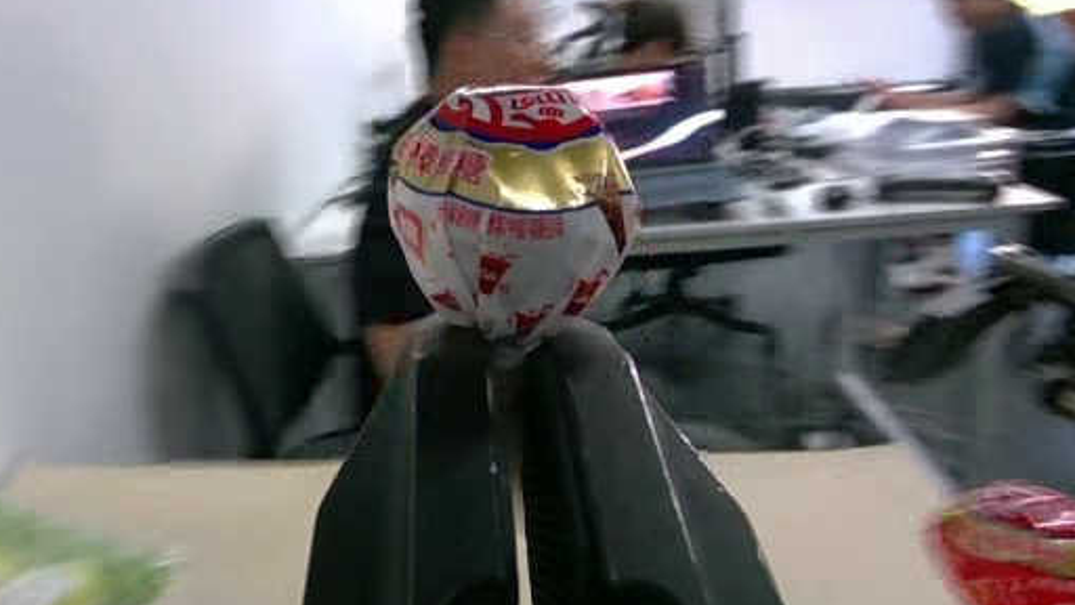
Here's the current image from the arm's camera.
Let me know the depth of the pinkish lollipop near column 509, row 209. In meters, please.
0.082 m
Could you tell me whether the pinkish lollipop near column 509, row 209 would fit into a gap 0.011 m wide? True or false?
false
